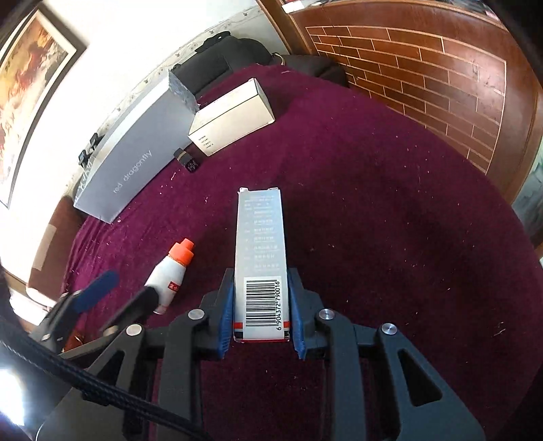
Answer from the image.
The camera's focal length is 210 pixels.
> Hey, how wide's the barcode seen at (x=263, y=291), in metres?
0.017 m
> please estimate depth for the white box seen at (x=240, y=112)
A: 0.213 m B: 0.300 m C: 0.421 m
A: 0.213 m
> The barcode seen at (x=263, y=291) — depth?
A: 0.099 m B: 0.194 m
A: 0.099 m
